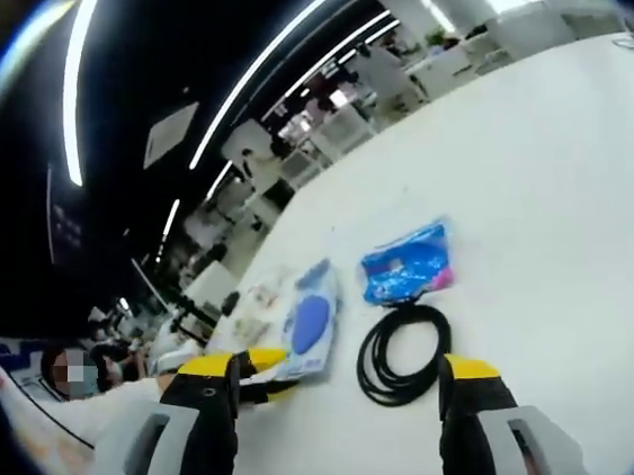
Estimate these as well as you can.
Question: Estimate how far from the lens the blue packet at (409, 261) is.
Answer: 0.289 m from the camera.

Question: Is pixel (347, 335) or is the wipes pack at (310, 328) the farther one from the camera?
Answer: Farther: the wipes pack at (310, 328)

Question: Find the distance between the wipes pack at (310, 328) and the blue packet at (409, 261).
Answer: approx 0.180 m

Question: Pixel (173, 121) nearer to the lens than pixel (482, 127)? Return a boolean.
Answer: False

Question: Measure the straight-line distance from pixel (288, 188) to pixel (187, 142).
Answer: It comes to 2.491 m.

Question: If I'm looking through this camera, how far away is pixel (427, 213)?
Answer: It's about 0.343 m away.

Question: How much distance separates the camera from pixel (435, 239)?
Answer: Its depth is about 0.259 m.

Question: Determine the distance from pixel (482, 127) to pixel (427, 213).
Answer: About 0.263 m.

